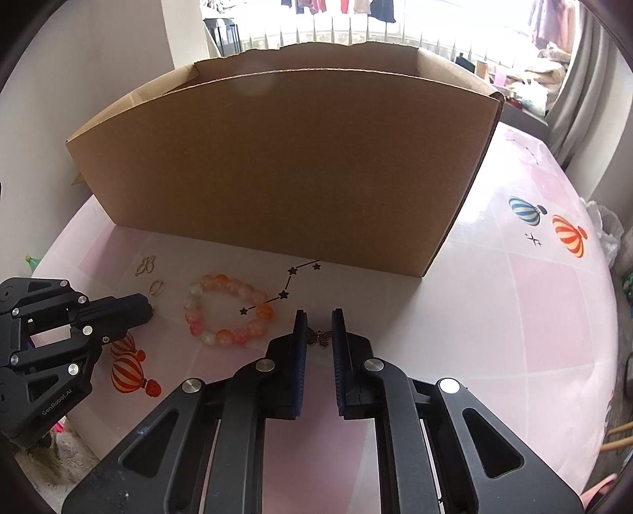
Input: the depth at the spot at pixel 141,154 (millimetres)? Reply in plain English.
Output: Close to 95 mm.
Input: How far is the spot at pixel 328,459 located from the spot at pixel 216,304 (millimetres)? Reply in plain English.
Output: My estimate is 105 mm.
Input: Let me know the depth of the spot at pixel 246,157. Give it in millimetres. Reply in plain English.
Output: It's 90 mm away.
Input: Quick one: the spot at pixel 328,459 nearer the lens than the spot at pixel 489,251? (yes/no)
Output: Yes.
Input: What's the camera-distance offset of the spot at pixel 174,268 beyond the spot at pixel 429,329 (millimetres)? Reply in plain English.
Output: 31 mm, approximately.
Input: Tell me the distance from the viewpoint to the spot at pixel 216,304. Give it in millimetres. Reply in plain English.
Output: Roughly 132 mm.
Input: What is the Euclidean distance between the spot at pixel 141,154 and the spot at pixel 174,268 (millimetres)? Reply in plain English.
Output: Roughly 86 mm in a straight line.
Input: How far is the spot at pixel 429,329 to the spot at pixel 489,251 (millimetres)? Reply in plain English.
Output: It comes to 81 mm.
